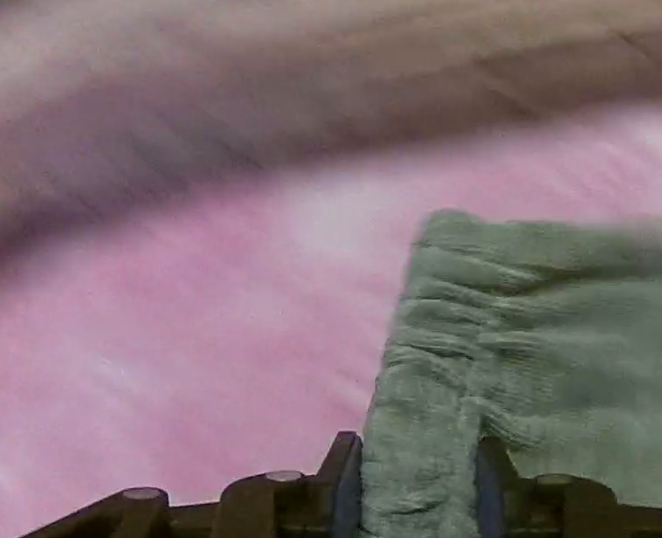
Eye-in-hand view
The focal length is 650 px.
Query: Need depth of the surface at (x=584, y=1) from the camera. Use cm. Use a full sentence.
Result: Judging by eye, the surface at (x=584, y=1) is 28.2 centimeters from the camera.
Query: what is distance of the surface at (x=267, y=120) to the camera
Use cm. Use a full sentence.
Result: Relative to the camera, the surface at (x=267, y=120) sits at a depth of 31.2 centimeters.
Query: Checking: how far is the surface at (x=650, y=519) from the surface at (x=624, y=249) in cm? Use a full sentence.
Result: The distance of the surface at (x=650, y=519) from the surface at (x=624, y=249) is about 12.2 centimeters.
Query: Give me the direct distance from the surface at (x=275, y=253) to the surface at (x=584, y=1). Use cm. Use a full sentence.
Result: Between the surface at (x=275, y=253) and the surface at (x=584, y=1), the distance is 19.2 centimeters.
